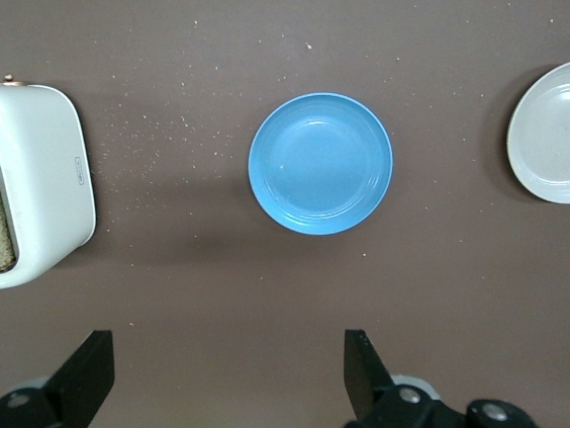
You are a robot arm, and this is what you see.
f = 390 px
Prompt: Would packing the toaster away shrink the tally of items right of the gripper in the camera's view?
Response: no

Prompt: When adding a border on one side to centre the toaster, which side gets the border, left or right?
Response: left

